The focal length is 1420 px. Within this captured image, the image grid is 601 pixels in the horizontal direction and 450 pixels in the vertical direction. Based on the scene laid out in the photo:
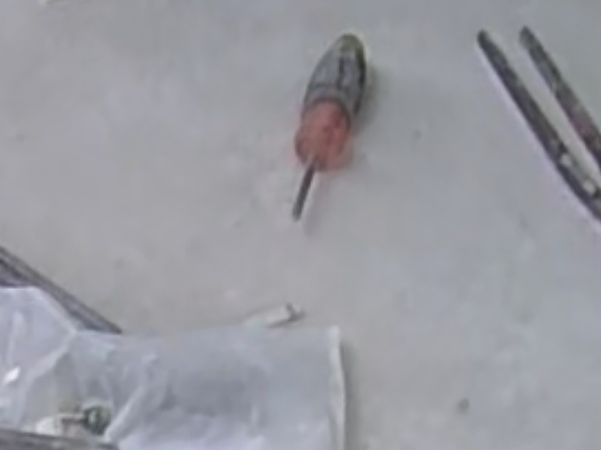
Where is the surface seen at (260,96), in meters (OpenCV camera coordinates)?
(-0.025, -0.079, 0.877)

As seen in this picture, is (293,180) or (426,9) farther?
(426,9)

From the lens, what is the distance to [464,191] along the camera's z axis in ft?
2.69

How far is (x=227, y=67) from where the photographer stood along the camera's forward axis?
0.91m

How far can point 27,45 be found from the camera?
0.91m

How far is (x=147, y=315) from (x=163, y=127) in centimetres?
15.9

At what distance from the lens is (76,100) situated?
0.88 m

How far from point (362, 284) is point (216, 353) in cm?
10.7

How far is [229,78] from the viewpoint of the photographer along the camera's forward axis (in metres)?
0.90

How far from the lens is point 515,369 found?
725mm

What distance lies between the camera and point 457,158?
2.771 feet

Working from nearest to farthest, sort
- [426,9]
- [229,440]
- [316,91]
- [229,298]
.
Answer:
[229,440] → [229,298] → [316,91] → [426,9]

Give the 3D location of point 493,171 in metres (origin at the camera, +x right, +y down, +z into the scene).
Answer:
(0.112, -0.031, 0.832)

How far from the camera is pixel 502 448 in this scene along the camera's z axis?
688mm

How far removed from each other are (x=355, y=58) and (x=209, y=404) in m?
0.27

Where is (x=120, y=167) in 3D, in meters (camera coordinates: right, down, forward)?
(-0.106, -0.034, 0.841)

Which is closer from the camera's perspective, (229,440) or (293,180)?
(229,440)

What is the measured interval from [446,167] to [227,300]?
0.16 m

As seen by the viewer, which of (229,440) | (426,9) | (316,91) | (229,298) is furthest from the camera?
(426,9)

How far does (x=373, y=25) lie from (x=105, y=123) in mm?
192

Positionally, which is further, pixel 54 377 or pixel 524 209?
pixel 524 209

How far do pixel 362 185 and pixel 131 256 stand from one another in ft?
0.46

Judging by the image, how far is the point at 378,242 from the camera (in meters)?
0.79
